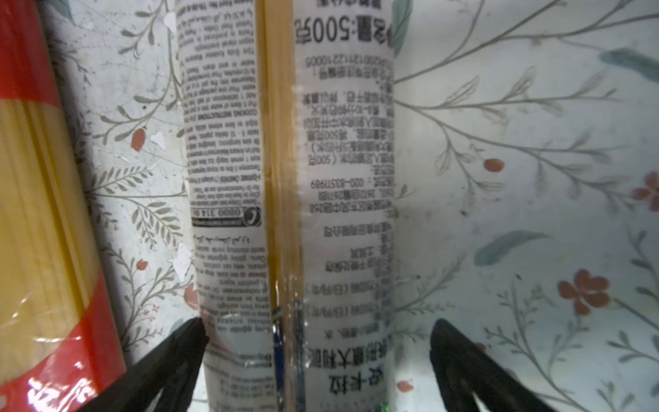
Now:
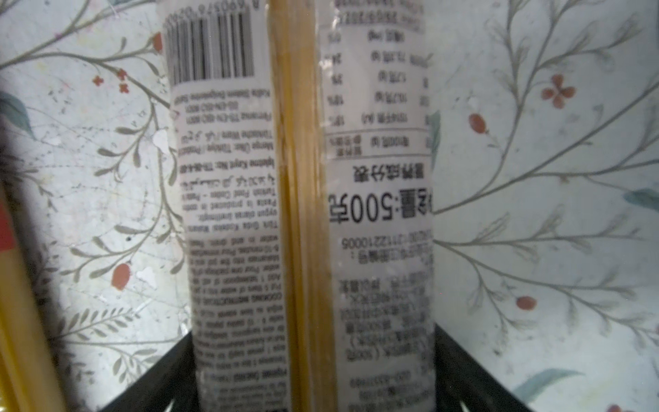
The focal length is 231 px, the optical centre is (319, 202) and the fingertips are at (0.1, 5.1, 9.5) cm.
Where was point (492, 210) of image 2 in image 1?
[461, 74]
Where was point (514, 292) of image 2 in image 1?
[482, 154]
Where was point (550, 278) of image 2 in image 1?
[518, 141]
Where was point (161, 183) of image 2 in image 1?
[170, 58]
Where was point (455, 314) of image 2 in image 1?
[424, 175]
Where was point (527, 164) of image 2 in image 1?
[497, 28]
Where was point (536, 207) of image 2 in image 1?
[506, 70]
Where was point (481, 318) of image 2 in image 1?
[449, 179]
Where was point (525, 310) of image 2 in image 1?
[493, 172]
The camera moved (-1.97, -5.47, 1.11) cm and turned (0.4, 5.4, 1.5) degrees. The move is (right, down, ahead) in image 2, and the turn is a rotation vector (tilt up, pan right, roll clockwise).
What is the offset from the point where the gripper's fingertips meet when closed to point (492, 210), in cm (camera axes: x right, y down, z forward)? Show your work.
In image 1: (461, 74)
Lens distortion: small, but non-square pixels can throw off triangulation
Depth by eye ≈ 9.3 cm
Right of the camera = (x - centre x) · depth / focal length = (492 - 319) · 9.3 / 231 = 7.0 cm
Down from the camera = (y - centre y) · depth / focal length = (210 - 202) · 9.3 / 231 = 0.3 cm
From the fingertips = (right, down, depth) - fingertips = (7.0, 0.3, 9.3) - (0.1, 5.1, 9.5) = (6.9, -4.8, -0.2) cm
Would the fingertips close on that exact spot? no
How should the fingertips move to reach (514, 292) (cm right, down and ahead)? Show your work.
In image 1: (482, 154)
Lens distortion: small
Corrected for the turn = (482, 154) rotated by (-0.4, -5.4, -1.5) degrees = (450, 155)
Parallax in y = 155 - 292 = -137 px
Pixels from centre = 155 - 202 = -47 px
Depth = (focal length · move down - pixels from centre · move ahead) / parallax = (231 · (-5.47) - (-47) · 1.11) / (-137) = (-1263.57 - (-52.17)) / (-137) = -1211.4 / (-137) = 8.8 cm
Right of the camera ≈ 7.5 cm
Down from the camera ≈ 3.2 cm
From the fingertips = (right, down, depth) - fingertips = (7.5, 3.2, 8.8) - (0.1, 5.1, 9.5) = (7.4, -1.9, -0.7) cm
Would the fingertips close on that exact spot? no
